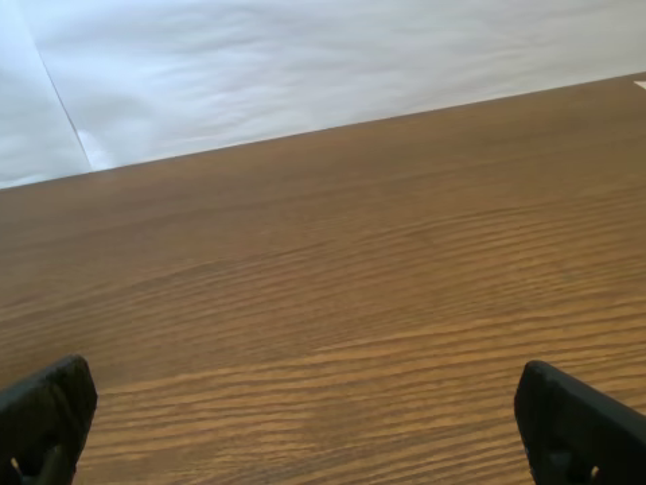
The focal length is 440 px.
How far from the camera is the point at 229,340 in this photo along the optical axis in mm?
321

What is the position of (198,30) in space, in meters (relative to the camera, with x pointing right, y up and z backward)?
(-0.150, 0.255, -0.523)

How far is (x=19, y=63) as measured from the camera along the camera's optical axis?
0.511 m

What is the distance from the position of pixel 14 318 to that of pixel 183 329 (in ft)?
0.537

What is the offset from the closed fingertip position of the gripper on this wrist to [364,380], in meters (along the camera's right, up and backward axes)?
(0.030, -0.056, -0.181)

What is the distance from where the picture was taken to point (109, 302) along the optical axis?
37.0 cm

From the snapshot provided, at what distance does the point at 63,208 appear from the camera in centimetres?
52.4

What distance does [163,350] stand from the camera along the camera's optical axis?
0.319 meters

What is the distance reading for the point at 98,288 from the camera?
386 millimetres

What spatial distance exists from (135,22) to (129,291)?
0.332 meters

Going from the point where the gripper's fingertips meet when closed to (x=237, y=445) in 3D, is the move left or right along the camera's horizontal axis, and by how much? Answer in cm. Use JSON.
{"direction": "left", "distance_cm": 4.5}

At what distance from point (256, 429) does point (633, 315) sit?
25.6 cm

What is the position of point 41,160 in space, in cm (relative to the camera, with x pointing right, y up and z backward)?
(-38.4, 11.1, -57.9)

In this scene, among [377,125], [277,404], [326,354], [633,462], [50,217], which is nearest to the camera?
[633,462]

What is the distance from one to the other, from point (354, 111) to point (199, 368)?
0.429m

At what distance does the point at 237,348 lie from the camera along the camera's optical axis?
1.026ft

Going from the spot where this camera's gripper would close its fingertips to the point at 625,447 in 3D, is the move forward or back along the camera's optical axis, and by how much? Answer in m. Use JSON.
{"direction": "back", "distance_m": 0.030}

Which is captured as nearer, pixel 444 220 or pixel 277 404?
pixel 277 404

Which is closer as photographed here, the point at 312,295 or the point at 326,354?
the point at 326,354

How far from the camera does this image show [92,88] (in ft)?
1.769

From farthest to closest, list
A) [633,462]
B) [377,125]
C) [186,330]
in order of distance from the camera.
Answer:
[377,125], [186,330], [633,462]

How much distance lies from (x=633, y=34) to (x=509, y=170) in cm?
33.5

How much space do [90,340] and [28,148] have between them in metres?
0.373

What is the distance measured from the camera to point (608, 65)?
63.2 cm

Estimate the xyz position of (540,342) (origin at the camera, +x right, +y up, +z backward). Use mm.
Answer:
(140, -65, -289)

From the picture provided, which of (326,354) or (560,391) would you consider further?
(326,354)

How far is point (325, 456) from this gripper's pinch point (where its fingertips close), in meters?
0.169
